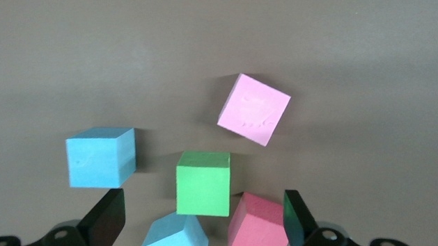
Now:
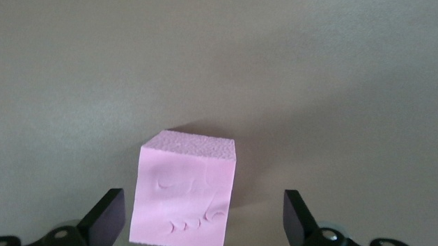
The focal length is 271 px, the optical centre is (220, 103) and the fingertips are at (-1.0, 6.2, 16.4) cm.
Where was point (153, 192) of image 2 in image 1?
[240, 101]
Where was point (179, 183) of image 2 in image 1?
[256, 99]
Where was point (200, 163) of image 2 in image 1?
[271, 93]
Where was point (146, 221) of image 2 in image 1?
[231, 115]
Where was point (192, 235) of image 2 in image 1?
[253, 131]
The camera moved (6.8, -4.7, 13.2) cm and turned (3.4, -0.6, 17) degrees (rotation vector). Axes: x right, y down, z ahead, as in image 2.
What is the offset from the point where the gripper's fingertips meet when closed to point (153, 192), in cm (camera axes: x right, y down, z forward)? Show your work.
Match in image 1: (240, 101)
Lens distortion: small
Without the rotation = (240, 101) rotated by (-3.4, 0.6, -17) degrees = (244, 111)
Disparity in x = 244 - 153 = 91 px
Pixels from centre = 244 - 220 = 24 px
Depth = (focal length × move right - pixels from centre × move ahead) / disparity = (271 × 6.8 - 24 × 13.2) / 91 = (1842.8 - 316.8) / 91 = 1526 / 91 = 16.8 cm
Right of the camera = (x - centre x) × depth / focal length = (153 - 220) × 16.8 / 271 = -4.2 cm
Down from the camera = (y - centre y) × depth / focal length = (192 - 103) × 16.8 / 271 = 5.5 cm
Offset = (right, down, depth) - fingertips = (-4.2, 5.5, 16.8) - (-1.0, 6.2, 16.4) = (-3.2, -0.7, 0.4) cm
Between the fingers? maybe
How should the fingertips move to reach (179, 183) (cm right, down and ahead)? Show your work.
Match in image 1: (256, 99)
Lens distortion: small
Without the rotation = (256, 99) rotated by (-3.4, 0.6, -17) degrees = (258, 104)
Disparity in x = 258 - 179 = 79 px
Pixels from centre = 258 - 220 = 38 px
Depth = (focal length × move right - pixels from centre × move ahead) / disparity = (271 × 6.8 - 38 × 13.2) / 79 = (1842.8 - 501.6) / 79 = 1341.2 / 79 = 17.0 cm
Right of the camera = (x - centre x) × depth / focal length = (179 - 220) × 17.0 / 271 = -2.6 cm
Down from the camera = (y - centre y) × depth / focal length = (183 - 103) × 17.0 / 271 = 5.0 cm
Offset = (right, down, depth) - fingertips = (-2.6, 5.0, 17.0) - (-1.0, 6.2, 16.4) = (-1.6, -1.2, 0.6) cm
Between the fingers? maybe
